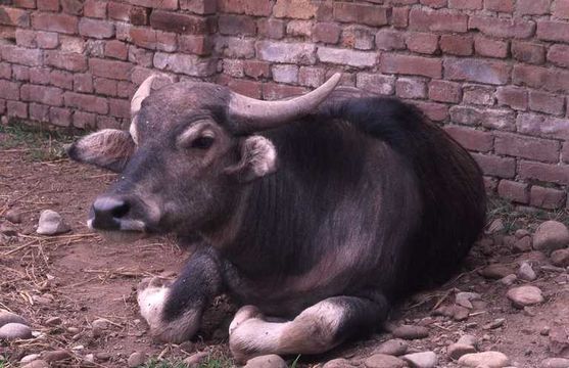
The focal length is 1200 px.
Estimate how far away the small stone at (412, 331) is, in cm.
503.1
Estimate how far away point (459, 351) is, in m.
4.754
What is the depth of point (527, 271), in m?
5.496
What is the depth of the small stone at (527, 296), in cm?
521.5
